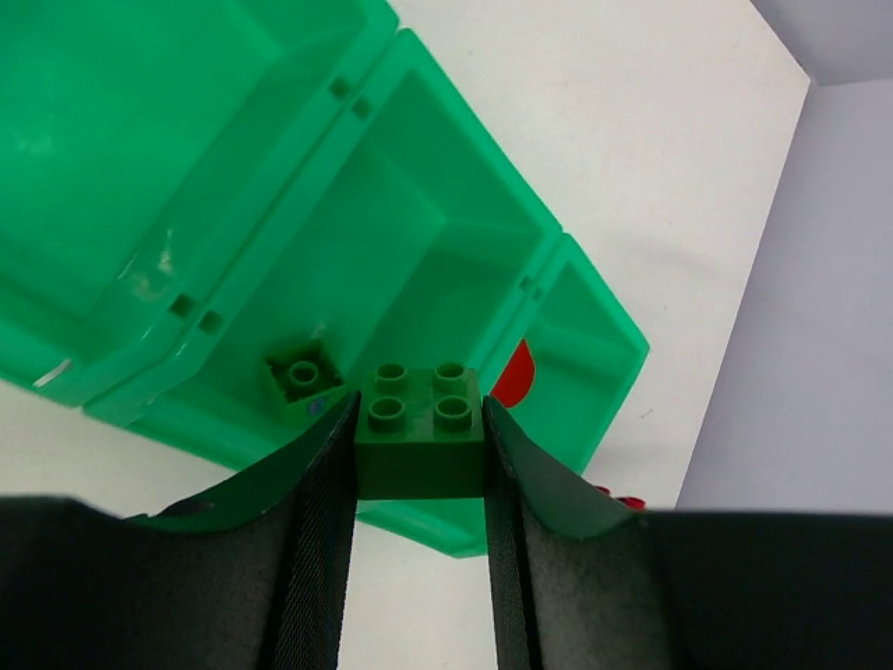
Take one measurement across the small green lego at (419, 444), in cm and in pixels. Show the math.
Real size ≈ 3.4 cm
Edges: (419, 370), (419, 499)
Size in pixels = 499 − 370 = 129 px
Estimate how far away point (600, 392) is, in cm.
33.9
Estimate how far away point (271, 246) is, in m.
0.179
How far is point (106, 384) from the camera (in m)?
0.183
